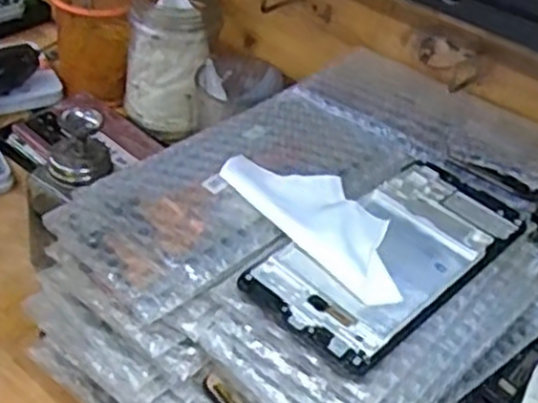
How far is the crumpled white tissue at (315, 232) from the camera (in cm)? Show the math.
Endpoints: (236, 156), (401, 301)
True size ~ 11.1 cm
Size in the image = sqrt((401 - 236)**2 + (301 - 156)**2) = 220 px
Focal length ~ 760 px
Depth = focal length * true size / size in the image = 760 * 11.1 / 220 = 38.3 cm
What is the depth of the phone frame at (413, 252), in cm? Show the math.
Endpoints: (294, 333), (464, 183)
True size ~ 11.1 cm
Size in the image = sqrt((464 - 294)**2 + (333 - 183)**2) = 227 px
Depth = focal length * true size / size in the image = 760 * 11.1 / 227 = 37.2 cm
